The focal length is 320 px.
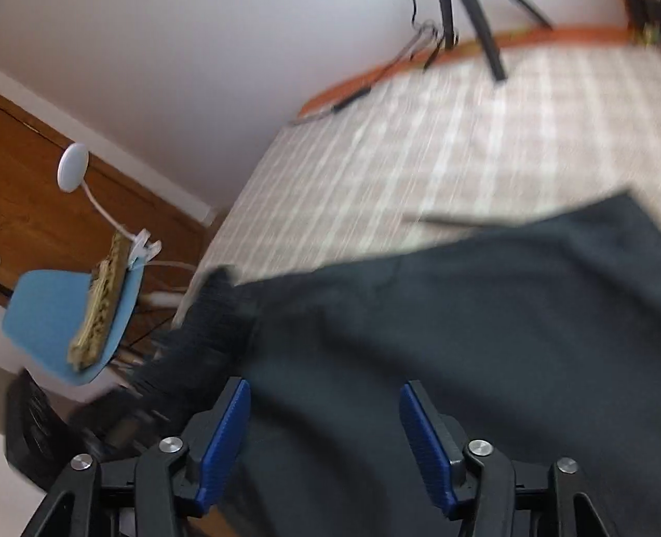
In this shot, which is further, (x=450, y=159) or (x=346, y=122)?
(x=346, y=122)

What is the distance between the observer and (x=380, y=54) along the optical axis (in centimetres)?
44.0

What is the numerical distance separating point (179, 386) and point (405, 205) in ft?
0.751

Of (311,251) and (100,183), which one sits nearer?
(311,251)

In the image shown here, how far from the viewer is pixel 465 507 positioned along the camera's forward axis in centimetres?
5.6

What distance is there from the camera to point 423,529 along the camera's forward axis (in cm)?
11.6

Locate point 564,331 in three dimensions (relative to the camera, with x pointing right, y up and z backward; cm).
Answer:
(11.1, -2.6, -12.0)

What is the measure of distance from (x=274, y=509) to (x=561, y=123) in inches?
14.10

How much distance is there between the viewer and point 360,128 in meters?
0.376

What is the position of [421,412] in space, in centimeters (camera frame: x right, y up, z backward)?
(2.9, -4.4, -9.0)

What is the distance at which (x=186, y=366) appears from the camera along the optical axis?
222 mm

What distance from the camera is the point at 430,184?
250 millimetres

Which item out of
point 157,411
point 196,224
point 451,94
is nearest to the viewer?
point 157,411

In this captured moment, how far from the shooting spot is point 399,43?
1.312ft

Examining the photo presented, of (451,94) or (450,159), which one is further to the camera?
(451,94)

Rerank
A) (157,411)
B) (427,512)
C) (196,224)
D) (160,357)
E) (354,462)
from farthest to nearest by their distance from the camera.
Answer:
(196,224) > (160,357) > (157,411) > (354,462) > (427,512)

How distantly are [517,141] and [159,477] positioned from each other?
287 mm

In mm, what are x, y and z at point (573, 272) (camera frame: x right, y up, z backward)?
(122, 1, -127)

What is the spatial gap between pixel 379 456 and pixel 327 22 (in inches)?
22.43

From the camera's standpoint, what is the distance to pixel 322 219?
0.324 m

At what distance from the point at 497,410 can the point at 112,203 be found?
164.0 centimetres

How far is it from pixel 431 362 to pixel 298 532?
0.453 ft

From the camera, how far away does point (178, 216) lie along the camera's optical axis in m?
1.532
